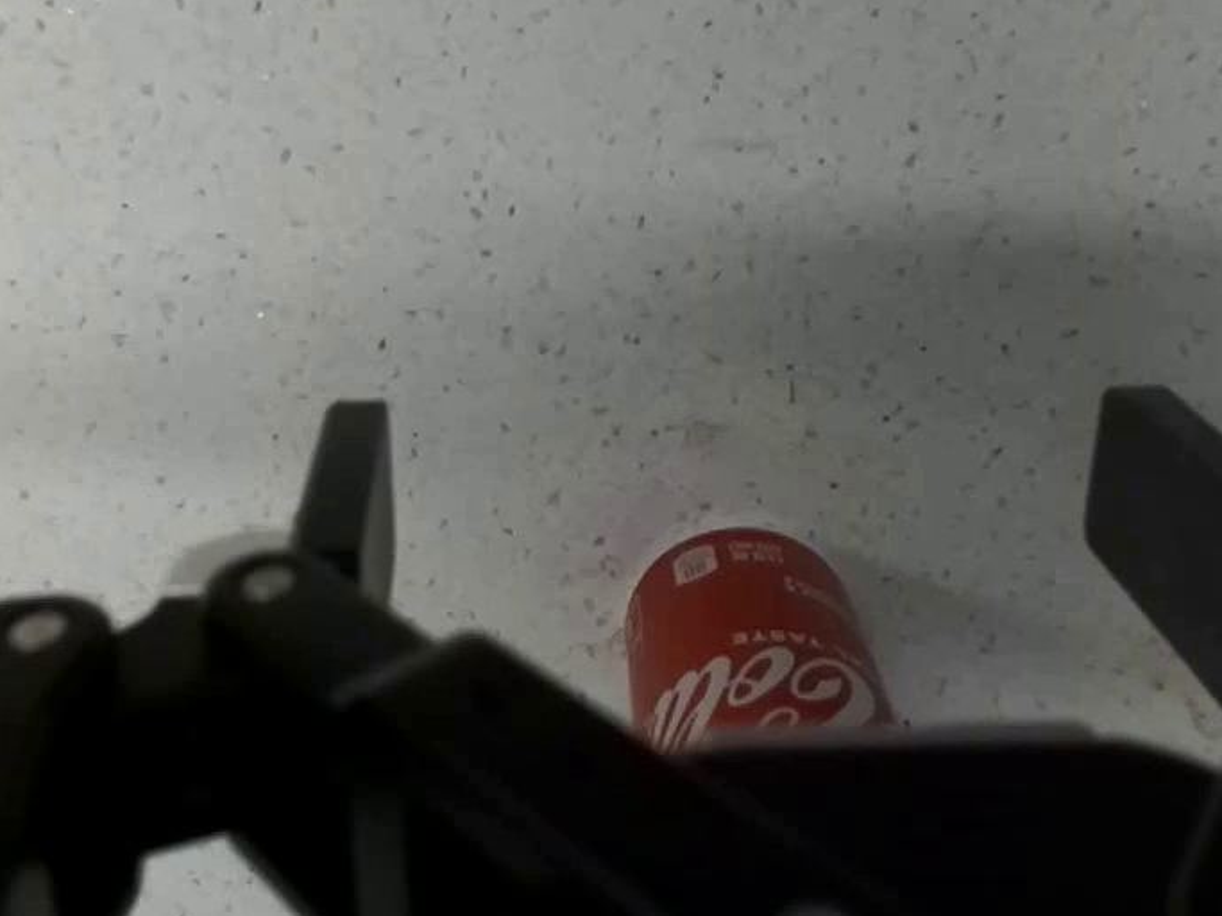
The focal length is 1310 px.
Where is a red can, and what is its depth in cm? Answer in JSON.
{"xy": [748, 657], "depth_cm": 25.9}
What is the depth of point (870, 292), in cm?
30.6
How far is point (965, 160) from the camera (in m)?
0.295
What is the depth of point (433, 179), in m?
0.303
